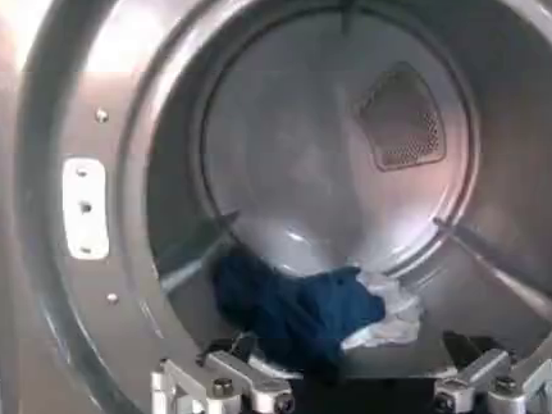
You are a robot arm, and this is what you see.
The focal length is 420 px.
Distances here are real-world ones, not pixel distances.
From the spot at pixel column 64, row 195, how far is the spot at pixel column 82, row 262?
approximately 0.8 centimetres
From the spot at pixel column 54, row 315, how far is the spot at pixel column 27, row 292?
approximately 0.4 centimetres
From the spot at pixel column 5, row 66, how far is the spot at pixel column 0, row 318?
approximately 2.9 centimetres
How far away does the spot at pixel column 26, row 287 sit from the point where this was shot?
approximately 5.1 centimetres
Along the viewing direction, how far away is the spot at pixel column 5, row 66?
approximately 4.6 centimetres
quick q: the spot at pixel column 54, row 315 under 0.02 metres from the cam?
no
